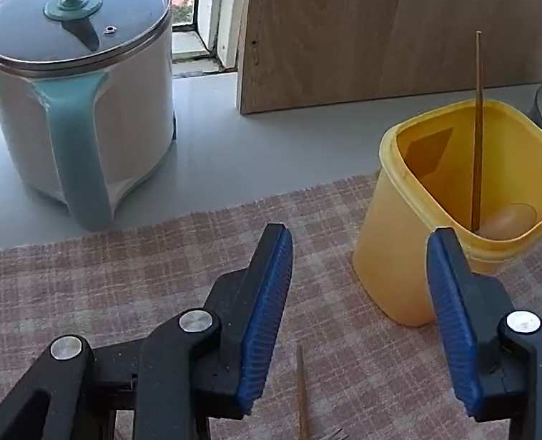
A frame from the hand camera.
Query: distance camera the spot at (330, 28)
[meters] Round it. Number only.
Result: 0.43
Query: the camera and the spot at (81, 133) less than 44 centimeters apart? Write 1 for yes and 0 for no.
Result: 1
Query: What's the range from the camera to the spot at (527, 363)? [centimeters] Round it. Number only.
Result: 7
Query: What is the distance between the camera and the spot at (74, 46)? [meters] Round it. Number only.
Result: 0.27
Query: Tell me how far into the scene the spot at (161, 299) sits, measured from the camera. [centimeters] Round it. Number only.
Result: 33
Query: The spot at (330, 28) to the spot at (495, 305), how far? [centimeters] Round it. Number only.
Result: 41
